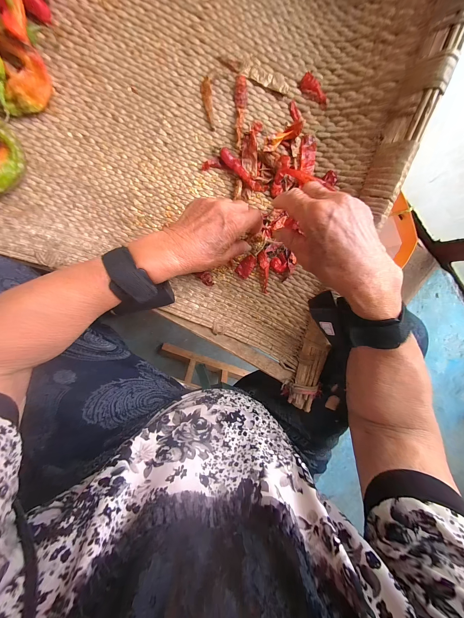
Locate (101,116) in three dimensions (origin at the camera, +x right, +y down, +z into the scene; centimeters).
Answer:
(-17.0, -25.0, 26.9)

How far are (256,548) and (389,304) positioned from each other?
9.18 inches

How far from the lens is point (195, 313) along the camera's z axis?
296mm

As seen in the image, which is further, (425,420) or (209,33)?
(209,33)

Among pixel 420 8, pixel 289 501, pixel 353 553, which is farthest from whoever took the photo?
pixel 420 8

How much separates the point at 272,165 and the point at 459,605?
439 millimetres

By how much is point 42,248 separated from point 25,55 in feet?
0.69

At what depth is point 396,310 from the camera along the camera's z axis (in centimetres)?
19.6

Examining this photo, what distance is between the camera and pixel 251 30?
0.950 ft

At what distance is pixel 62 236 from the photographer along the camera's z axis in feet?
0.85

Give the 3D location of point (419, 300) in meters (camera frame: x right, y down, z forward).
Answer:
(0.810, -0.037, 0.893)

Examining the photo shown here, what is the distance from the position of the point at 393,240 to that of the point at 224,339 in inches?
19.04

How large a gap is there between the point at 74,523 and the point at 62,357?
6.41 inches

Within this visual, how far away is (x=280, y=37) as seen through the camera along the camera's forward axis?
298 mm

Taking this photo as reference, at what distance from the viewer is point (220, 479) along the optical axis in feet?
0.73

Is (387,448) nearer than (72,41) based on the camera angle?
Yes

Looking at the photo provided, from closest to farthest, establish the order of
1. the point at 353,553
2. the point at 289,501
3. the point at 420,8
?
the point at 353,553 < the point at 289,501 < the point at 420,8

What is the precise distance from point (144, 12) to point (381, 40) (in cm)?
31.1

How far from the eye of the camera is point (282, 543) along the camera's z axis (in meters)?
0.16

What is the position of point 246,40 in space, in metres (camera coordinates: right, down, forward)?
(0.020, -0.375, 0.289)

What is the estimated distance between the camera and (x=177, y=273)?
0.22 metres

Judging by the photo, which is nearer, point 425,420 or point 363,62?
point 425,420

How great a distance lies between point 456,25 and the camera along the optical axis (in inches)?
8.81
